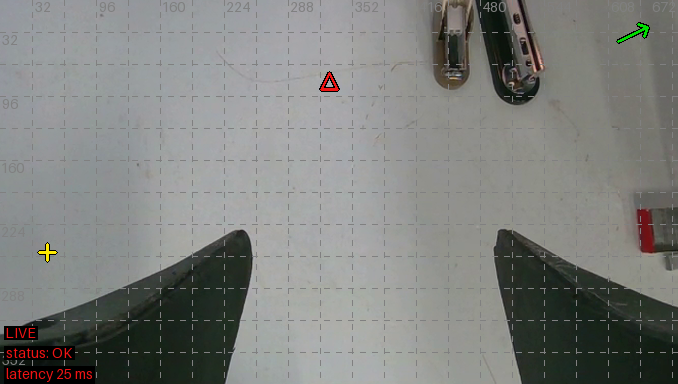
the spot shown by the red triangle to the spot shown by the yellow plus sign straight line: 24.3 cm
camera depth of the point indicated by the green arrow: 35.4 cm
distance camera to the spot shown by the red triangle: 34.9 cm
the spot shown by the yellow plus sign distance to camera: 33.7 cm
